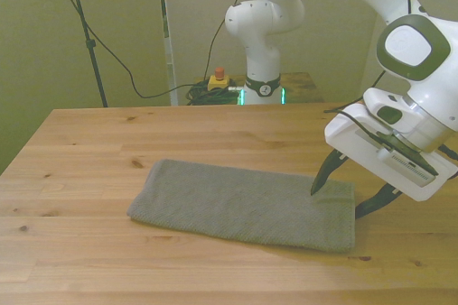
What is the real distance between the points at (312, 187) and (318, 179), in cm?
2.2
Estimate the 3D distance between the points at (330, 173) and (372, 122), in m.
0.115
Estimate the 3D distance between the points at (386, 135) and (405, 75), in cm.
9.2
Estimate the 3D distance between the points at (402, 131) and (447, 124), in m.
0.058
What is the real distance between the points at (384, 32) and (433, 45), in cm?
8.0
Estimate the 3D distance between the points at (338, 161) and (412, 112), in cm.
13.3
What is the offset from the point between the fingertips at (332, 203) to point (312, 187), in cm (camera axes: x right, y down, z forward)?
-3.8, -2.9, -0.4
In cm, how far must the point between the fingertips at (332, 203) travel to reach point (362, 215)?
5.1
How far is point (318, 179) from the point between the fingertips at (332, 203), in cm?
5.7
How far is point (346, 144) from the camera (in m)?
0.557
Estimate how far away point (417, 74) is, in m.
0.501
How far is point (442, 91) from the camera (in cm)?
48.2
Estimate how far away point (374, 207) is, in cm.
60.2
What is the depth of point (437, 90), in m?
0.486
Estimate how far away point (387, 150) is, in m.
0.548
